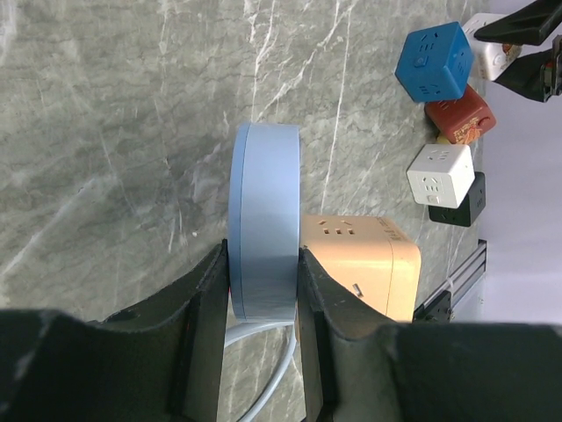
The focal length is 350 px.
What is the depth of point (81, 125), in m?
0.196
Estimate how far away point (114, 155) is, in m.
0.211
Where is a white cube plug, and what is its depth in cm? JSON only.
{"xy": [494, 57], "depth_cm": 41.6}
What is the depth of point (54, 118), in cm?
18.7
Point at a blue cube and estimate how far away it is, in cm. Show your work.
Position in the image: (435, 61)
Edges: (395, 74), (473, 56)
Size in pixels = sqrt((473 - 395)**2 + (74 - 56)**2) = 80 px
Actual size ~ 9.0 cm
Distance from the camera = focal length * actual size / size in pixels = 350 * 9.0 / 80 = 39.4 cm
